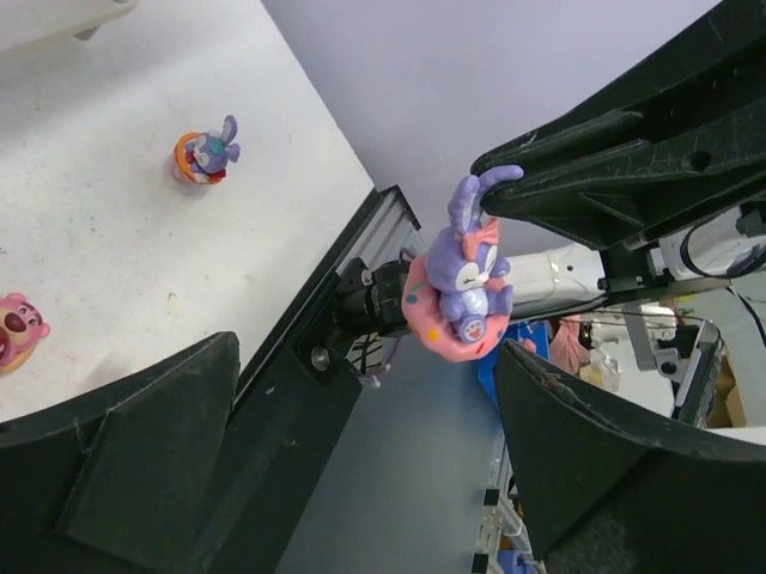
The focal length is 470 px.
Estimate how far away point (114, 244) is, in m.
0.41
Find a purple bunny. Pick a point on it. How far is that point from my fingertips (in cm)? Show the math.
Where the fingertips would meet: at (364, 346), depth ≈ 14.9 cm
Purple bunny: at (463, 263), depth ≈ 20.4 cm
Ahead = object depth - fingertip depth = 20.4 - 14.9 = 5.5 cm
Right of the fingertips ≈ 4.1 cm
Down from the fingertips ≈ -2.9 cm
Distance = √(ahead² + right² + down²) = √(5.5² + 4.1² + (-2.9)²) = 7.4 cm
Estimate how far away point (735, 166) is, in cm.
17.4
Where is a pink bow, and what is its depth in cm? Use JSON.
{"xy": [487, 233], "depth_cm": 20.3}
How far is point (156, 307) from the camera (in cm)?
42.4
